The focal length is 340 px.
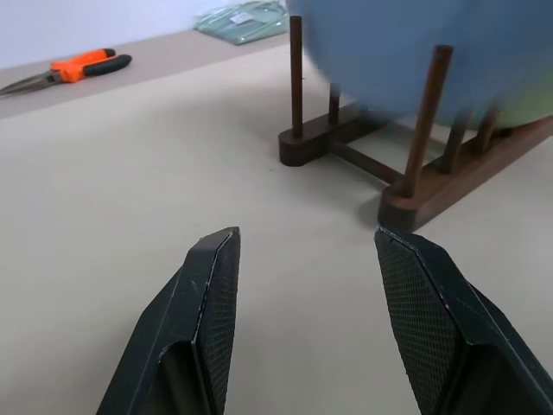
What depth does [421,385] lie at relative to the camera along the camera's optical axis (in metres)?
0.074

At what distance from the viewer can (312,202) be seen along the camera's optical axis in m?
0.226

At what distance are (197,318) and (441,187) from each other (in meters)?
0.178

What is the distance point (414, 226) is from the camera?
198mm

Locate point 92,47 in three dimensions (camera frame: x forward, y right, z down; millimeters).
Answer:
(557, -306, -266)

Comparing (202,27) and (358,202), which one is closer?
(358,202)

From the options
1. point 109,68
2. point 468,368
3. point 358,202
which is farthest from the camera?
point 109,68

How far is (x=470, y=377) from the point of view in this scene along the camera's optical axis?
61 millimetres

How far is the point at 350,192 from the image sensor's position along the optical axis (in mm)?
233

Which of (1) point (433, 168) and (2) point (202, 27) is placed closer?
(1) point (433, 168)

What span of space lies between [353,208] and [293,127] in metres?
0.077

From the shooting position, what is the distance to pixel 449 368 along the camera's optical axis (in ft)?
0.206

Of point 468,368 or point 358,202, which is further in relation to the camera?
point 358,202

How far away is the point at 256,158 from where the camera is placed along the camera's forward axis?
27.3 cm

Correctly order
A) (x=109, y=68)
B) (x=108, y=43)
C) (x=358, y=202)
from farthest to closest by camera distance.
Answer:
(x=108, y=43) → (x=109, y=68) → (x=358, y=202)

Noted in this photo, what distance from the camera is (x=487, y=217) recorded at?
0.212 meters

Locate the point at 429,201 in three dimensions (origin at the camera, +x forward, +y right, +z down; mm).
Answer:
(192, 86, -4)

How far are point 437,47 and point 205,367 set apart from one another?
15.0cm

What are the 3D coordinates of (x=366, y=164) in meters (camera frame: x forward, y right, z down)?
(0.229, 0.060, -0.029)

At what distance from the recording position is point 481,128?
213 millimetres

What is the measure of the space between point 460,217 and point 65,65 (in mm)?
475

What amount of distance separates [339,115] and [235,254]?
0.209 metres
